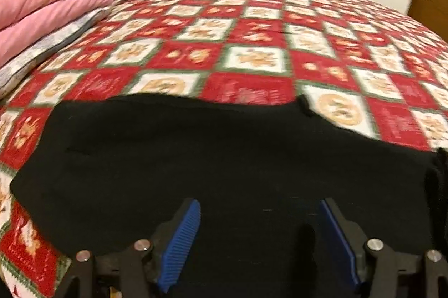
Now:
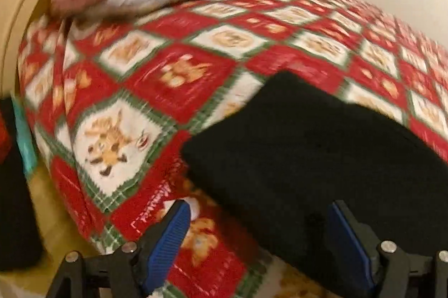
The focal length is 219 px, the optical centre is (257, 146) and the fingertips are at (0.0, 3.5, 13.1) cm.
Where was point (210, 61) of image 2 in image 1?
[39, 114]
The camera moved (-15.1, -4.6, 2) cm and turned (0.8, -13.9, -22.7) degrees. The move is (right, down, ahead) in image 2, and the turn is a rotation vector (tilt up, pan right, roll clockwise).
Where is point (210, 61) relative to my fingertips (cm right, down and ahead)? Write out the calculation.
Same point in image 1: (39, 114)
Lens distortion: too large to triangulate
Depth by eye ≈ 21.9 cm
Right of the camera ≈ -5.0 cm
Down from the camera ≈ -9.1 cm
From the fingertips = (right, down, depth) - fingertips = (-5.0, -9.1, 21.9) - (0.0, 3.5, 13.1) = (-5.0, -12.6, 8.8) cm
Between the fingers? no
